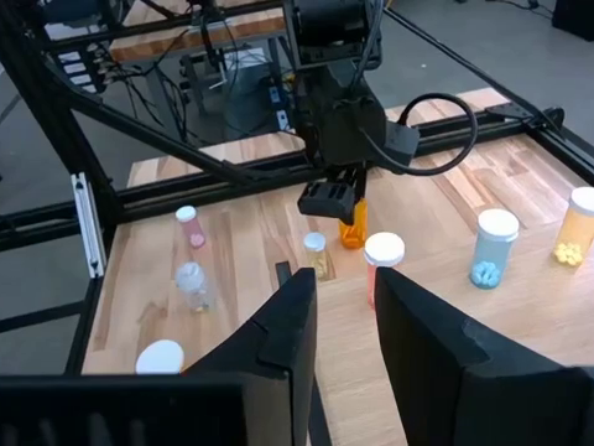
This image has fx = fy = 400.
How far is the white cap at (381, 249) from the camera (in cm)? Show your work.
Real size ≈ 2.6 cm
Edges: (364, 249), (404, 249)
Size in the image = 404 − 364 = 40 px
Distance = focal length × real size ÷ size in the image = 400 × 2.6 ÷ 40 = 26.0 cm
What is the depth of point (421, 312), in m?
0.078
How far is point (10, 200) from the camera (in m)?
2.319
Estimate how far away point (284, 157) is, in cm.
71.8
